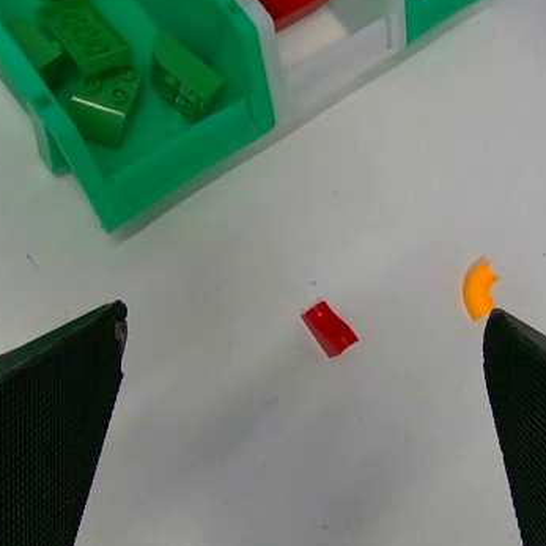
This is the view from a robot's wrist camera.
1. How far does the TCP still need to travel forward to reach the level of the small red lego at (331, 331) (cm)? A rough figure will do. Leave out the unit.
11
